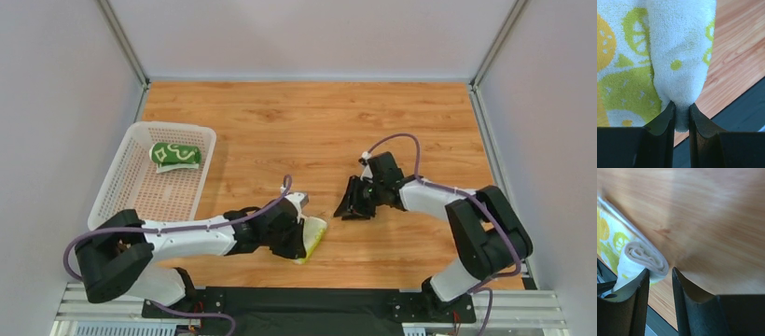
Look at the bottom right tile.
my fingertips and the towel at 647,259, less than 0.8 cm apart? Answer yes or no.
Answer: No
